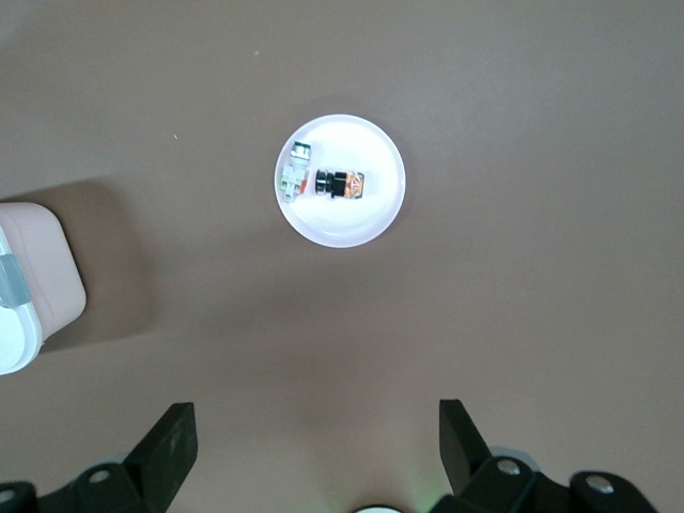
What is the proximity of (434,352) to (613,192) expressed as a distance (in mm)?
342

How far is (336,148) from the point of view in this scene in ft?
1.913

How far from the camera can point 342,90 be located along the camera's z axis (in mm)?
569

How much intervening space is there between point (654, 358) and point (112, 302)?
0.851m

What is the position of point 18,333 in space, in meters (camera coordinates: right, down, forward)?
(-0.413, 0.096, 0.519)

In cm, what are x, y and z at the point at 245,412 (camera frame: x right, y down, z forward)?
(-16.7, 25.9, 69.5)

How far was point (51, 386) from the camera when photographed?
0.713 metres

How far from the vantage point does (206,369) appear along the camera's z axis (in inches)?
26.84

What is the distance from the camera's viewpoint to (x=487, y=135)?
0.567 metres

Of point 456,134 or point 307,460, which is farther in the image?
point 307,460

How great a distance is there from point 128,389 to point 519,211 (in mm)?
694

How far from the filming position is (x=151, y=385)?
0.697m

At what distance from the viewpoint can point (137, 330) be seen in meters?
0.676

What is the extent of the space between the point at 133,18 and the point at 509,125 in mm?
540

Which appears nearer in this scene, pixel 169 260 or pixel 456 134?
pixel 456 134

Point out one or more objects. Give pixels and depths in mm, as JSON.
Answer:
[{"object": "switch", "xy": [343, 185], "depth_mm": 572}]

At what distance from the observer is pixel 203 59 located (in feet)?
1.880

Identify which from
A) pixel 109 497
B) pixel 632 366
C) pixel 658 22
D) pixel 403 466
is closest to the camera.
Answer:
pixel 109 497
